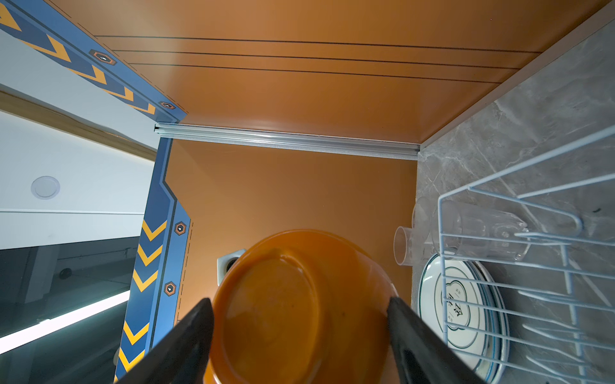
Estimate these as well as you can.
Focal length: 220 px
In the tool frame, what's the up-or-down component of the offset to the glossy orange bowl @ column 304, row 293 from the tool axis (centimetres)? Use signs: + is down.
-1.2
